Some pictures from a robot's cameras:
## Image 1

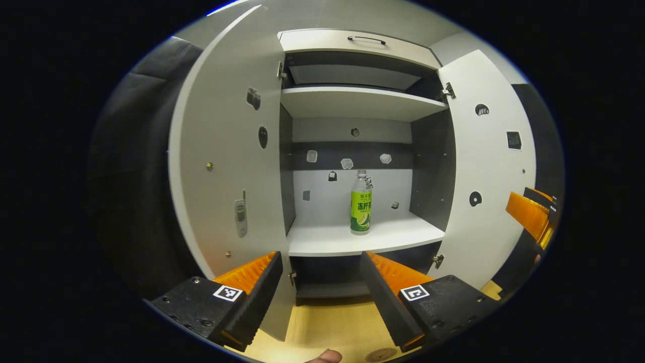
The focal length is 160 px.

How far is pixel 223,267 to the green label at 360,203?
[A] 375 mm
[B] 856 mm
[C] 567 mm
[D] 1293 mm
[A]
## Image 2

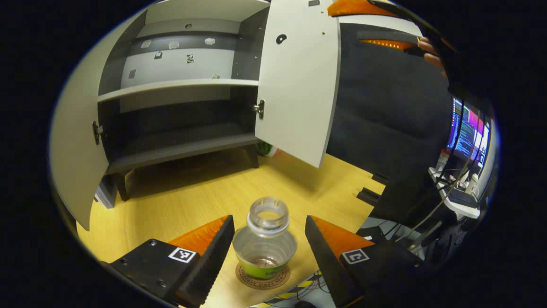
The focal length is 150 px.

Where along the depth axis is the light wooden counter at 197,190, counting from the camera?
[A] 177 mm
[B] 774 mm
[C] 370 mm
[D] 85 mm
[C]
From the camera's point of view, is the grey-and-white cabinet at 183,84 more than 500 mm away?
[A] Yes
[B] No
[B]
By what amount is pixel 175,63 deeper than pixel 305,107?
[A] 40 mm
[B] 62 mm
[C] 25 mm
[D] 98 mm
[D]
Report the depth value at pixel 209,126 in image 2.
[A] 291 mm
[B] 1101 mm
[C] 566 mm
[C]
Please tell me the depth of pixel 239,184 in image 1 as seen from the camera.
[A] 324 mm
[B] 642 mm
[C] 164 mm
[C]
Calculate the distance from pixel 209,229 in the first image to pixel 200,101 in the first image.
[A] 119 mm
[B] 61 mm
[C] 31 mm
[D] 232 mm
[A]
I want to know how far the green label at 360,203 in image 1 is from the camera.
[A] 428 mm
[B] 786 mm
[A]
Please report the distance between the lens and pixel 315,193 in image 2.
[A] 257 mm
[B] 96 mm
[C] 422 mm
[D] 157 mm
[C]
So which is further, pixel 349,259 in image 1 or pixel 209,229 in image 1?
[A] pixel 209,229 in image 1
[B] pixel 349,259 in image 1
[B]
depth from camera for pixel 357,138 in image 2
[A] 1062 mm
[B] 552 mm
[A]
